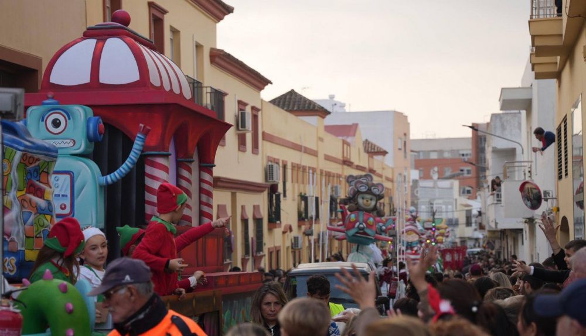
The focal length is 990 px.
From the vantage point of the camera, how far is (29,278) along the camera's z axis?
773 cm

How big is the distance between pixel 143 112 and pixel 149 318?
576 centimetres

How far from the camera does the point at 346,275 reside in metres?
5.62

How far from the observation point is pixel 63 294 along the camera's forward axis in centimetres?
672

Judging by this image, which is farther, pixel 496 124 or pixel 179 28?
pixel 496 124

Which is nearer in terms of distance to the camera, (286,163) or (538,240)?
(538,240)

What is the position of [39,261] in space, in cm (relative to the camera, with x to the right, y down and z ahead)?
(-194, 72, 759)

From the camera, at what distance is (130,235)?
9945mm

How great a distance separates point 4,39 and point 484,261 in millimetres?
29656

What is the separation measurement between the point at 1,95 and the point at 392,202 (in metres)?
72.5

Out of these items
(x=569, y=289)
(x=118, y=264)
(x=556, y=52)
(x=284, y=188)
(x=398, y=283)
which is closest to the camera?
(x=569, y=289)

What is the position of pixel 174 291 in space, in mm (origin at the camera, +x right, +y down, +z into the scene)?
(-1097, 1140, 9156)

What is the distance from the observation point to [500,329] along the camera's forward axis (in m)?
6.23

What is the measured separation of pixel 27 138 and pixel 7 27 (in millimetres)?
8166

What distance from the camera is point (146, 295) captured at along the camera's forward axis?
19.4 feet

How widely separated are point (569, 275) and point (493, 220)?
44347 millimetres

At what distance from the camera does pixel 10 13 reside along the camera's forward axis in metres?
16.3

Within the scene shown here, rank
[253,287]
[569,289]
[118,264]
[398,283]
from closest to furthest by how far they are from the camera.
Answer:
[569,289] → [118,264] → [253,287] → [398,283]

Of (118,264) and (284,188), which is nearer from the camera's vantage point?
(118,264)

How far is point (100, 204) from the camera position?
421 inches

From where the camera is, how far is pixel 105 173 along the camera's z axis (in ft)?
37.0

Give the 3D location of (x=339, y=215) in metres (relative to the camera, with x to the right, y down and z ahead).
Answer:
(2.55, 2.61, 54.81)

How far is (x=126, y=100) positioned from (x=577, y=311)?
7.59 metres
